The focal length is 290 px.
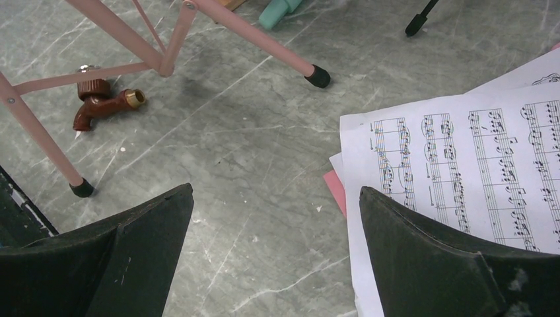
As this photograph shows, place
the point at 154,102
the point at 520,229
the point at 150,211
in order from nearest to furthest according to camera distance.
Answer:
the point at 150,211 → the point at 520,229 → the point at 154,102

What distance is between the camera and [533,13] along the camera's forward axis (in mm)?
279

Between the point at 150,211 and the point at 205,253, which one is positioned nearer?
the point at 150,211

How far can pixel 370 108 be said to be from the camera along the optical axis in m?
0.299

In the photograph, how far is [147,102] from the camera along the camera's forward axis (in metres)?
0.381

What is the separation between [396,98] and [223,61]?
0.705ft

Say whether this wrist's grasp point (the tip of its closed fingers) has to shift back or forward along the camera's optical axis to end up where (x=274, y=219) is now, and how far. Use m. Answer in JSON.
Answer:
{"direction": "forward", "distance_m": 0.147}

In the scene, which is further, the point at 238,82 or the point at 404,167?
the point at 238,82

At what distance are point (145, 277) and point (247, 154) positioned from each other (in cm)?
22.7

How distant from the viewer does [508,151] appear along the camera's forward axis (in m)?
0.254

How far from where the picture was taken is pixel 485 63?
11.00 inches

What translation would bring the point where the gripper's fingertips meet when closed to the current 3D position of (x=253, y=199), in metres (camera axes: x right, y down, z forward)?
(-0.029, 0.026, 0.159)

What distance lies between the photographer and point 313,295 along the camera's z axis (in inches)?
10.55

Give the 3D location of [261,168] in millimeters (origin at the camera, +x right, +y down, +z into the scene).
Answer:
(-26, 12, 314)

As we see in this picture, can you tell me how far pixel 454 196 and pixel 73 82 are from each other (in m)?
0.382

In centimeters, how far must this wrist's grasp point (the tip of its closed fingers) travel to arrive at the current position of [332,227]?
14.8

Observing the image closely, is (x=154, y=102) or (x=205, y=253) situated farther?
(x=154, y=102)

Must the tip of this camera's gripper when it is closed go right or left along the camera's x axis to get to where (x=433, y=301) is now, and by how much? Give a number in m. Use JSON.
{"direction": "right", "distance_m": 0.045}

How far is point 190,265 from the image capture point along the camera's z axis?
307mm

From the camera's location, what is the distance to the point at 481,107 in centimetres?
26.8

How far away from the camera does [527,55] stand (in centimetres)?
27.2

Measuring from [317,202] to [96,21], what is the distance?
0.870 feet

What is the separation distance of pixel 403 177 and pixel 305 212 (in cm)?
10.0

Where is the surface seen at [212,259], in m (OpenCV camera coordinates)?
(-0.076, 0.109, 0.302)

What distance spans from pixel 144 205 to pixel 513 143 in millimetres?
298

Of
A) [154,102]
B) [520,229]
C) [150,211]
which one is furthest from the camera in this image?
[154,102]

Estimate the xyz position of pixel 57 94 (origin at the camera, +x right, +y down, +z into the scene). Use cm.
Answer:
(-34.9, -9.5, 43.3)
